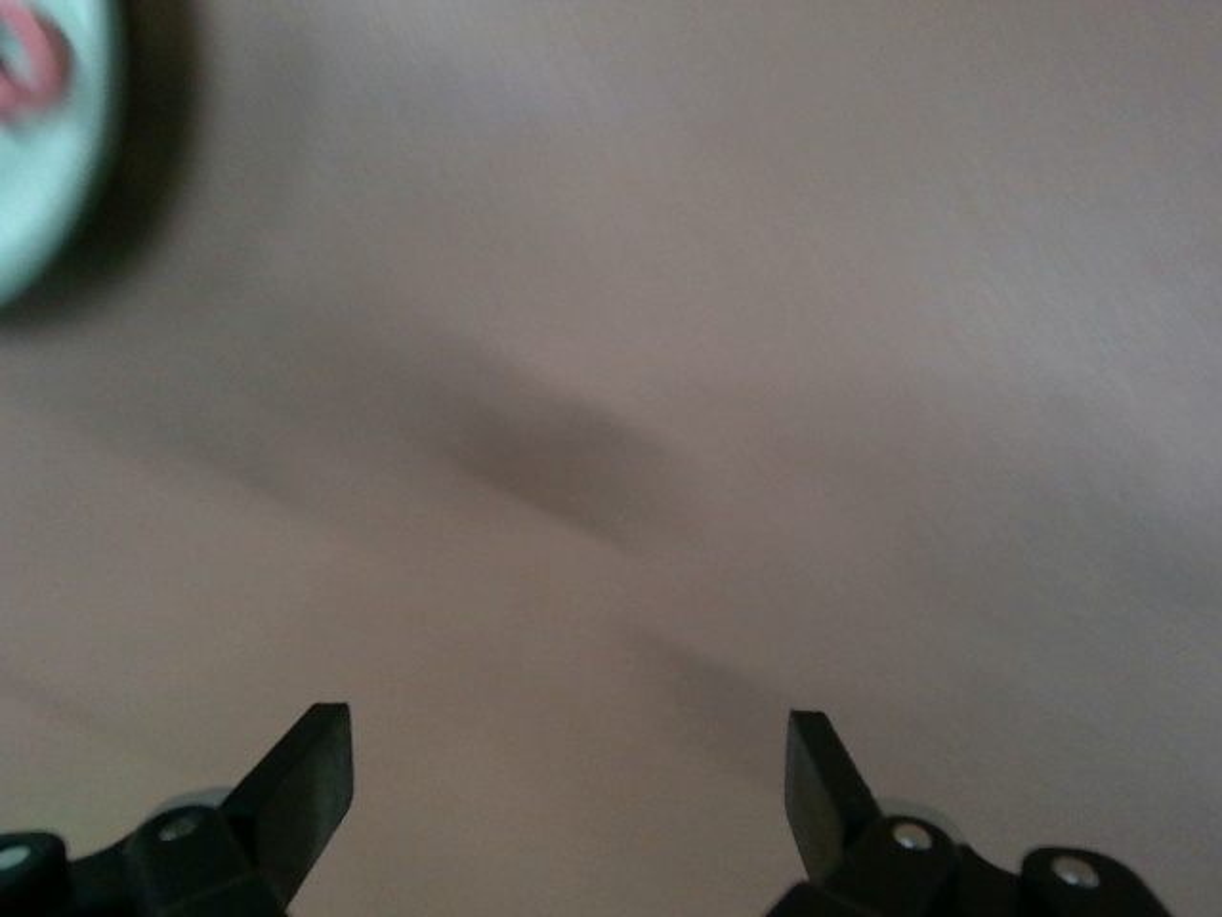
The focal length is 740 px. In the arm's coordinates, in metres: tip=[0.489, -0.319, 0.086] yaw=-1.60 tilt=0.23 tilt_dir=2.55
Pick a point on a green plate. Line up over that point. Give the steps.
Green plate: pixel (41, 153)
Where the gripper would land: (620, 574)
Error right in the picture ≈ -0.173 m
Error up in the picture ≈ 0.137 m
Picture right, in the arm's axes = (cos(yaw), sin(yaw)) = (cos(-1.60), sin(-1.60)) = (-0.029, -1.000)
Picture up, in the arm's axes = (-sin(yaw), cos(yaw)) = (1.000, -0.029)
Move = error right × picture right + error up × picture up = -0.173 × (-0.029, -1.000) + 0.137 × (1.000, -0.029) = (0.142, 0.169) m
Target = tip + move = (0.489, -0.319) + (0.142, 0.169) = (0.631, -0.150) m
Distance to move = √(0.142² + 0.169²) = 0.221 m
Lined up to begin with (within 0.02 m)? 0.221 ≥ 0.02, so no
